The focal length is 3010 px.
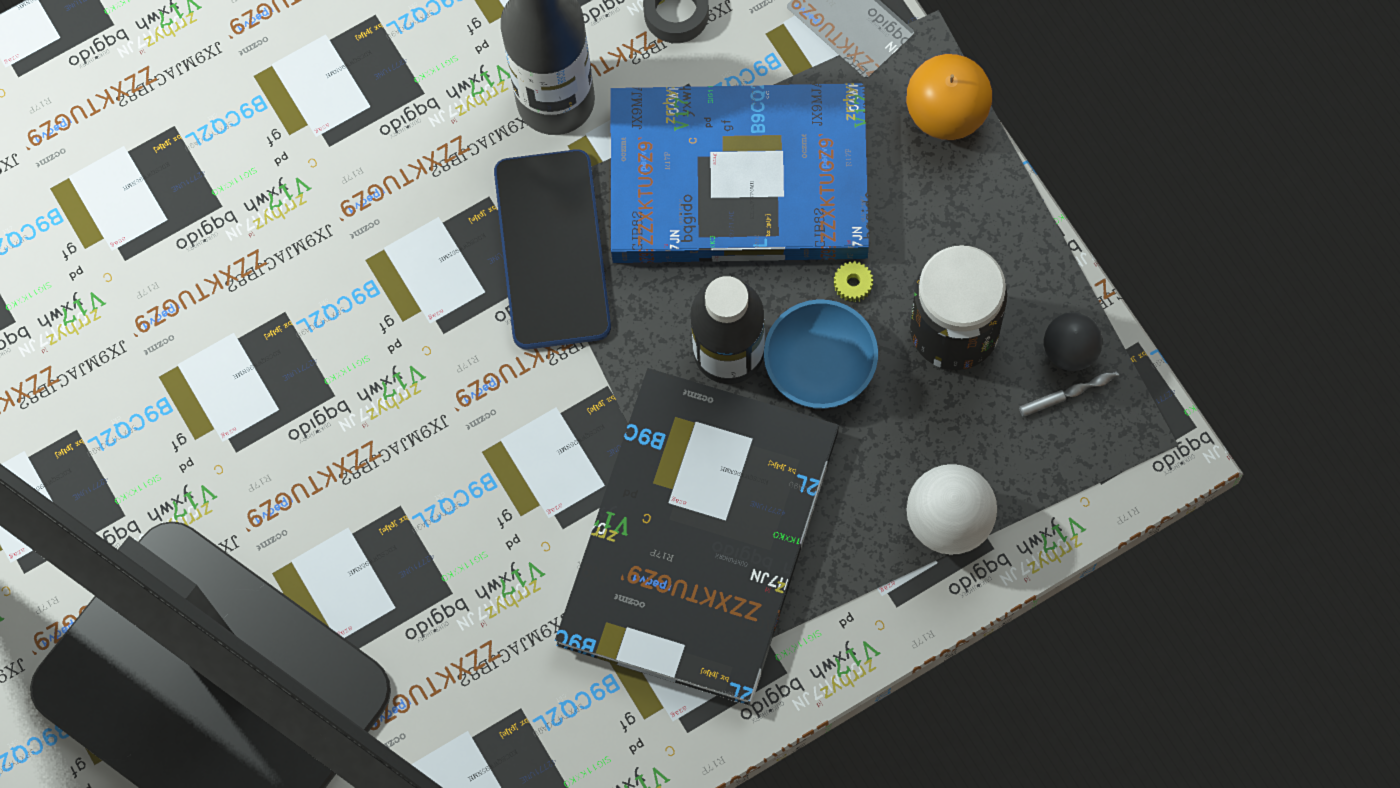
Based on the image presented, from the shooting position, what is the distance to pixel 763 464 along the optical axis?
2.173 m

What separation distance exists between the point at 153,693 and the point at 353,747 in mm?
485

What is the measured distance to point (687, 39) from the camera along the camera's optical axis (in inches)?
90.19

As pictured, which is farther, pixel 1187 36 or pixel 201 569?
pixel 1187 36

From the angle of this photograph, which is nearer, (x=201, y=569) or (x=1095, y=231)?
(x=201, y=569)

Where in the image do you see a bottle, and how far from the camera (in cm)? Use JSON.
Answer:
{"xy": [728, 330], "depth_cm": 211.9}

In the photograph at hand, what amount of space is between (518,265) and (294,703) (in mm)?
604

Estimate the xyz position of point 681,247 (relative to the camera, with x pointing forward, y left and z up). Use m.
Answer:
(2.216, 0.014, 0.108)

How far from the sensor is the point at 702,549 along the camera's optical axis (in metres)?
2.155

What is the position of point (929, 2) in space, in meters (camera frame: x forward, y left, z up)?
(3.202, -0.244, 0.416)

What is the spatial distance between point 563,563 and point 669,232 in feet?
0.844

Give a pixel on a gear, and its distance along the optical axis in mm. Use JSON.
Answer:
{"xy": [851, 290], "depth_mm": 2221}

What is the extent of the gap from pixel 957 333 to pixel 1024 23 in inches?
44.40

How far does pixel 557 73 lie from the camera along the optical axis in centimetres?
216.7

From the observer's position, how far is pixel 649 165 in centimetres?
223.6

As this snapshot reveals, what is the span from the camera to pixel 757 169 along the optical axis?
2233mm

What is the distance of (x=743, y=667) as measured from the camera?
212.9 centimetres

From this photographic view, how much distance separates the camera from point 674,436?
7.155ft
